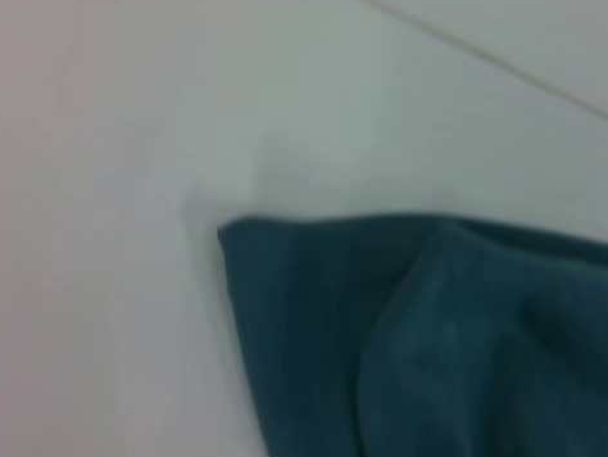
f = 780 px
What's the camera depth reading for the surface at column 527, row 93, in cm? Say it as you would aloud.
Thirty centimetres.
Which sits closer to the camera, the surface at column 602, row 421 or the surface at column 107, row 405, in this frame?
The surface at column 107, row 405.
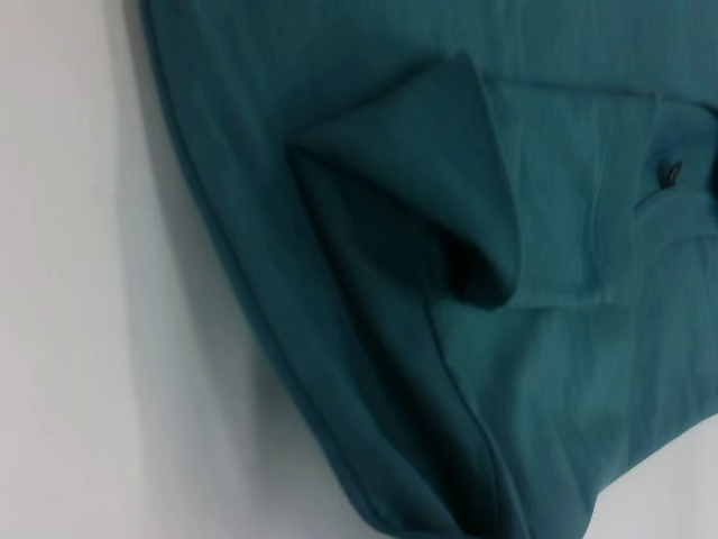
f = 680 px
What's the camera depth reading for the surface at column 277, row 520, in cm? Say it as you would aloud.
Nineteen centimetres.
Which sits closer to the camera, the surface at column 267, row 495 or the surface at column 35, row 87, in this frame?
The surface at column 35, row 87.
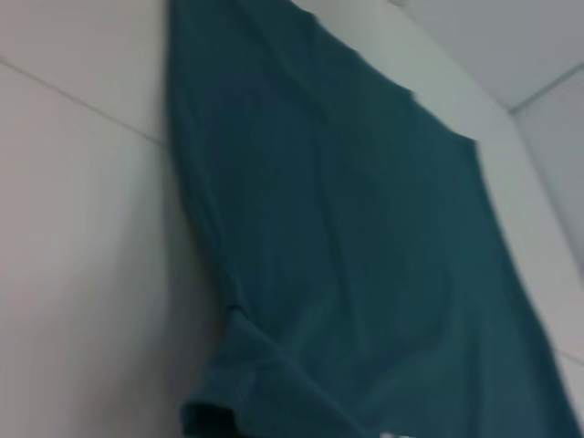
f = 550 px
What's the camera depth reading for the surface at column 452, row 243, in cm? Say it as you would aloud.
Fifty-nine centimetres.
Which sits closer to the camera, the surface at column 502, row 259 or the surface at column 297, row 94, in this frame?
The surface at column 297, row 94.
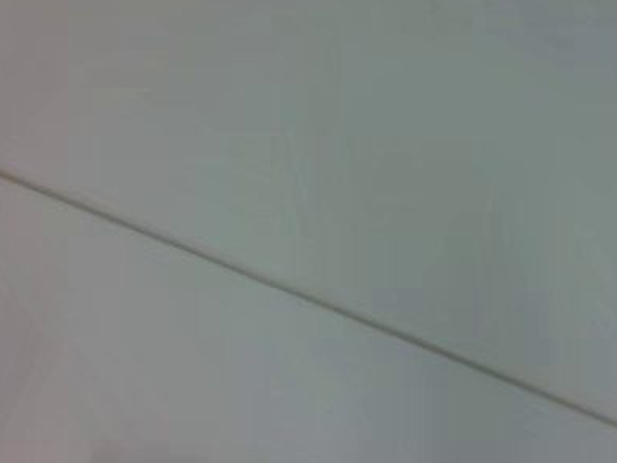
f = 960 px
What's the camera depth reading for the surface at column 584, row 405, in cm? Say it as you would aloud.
Thirty-eight centimetres.
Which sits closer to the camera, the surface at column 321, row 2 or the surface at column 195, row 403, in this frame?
The surface at column 195, row 403.
